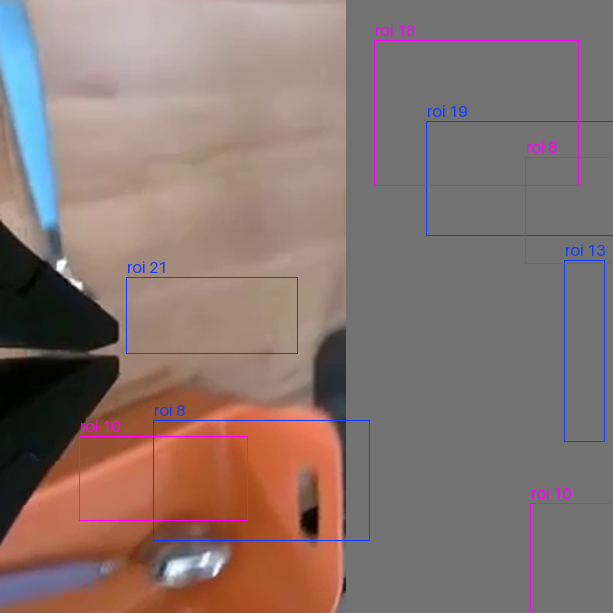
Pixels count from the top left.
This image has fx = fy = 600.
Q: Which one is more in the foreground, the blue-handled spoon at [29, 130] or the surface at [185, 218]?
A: blue-handled spoon at [29, 130]
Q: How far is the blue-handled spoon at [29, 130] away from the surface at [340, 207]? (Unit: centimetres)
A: 19.9
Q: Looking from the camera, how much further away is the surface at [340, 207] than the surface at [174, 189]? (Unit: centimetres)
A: 6.7
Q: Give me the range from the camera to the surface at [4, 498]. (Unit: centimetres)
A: 6.5
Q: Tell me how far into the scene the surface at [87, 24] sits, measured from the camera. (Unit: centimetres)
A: 24.5
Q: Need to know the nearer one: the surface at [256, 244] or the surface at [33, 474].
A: surface at [33, 474]
